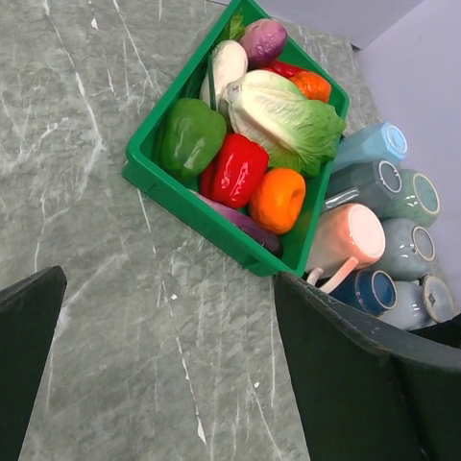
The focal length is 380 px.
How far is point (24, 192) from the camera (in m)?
0.368
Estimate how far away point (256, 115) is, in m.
0.427
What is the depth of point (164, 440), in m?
0.362
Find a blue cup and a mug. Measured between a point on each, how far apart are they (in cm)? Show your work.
Blue cup: pixel (368, 290), depth ~ 46.6 cm
Mug: pixel (349, 244), depth ~ 45.9 cm
Gap in the image plane ~ 6.4 cm
Depth gap = 46.6 - 45.9 = 0.7 cm
Distance = sqrt(gap in the image plane**2 + depth gap**2) = sqrt(6.4**2 + 0.7**2) = 6.4 cm
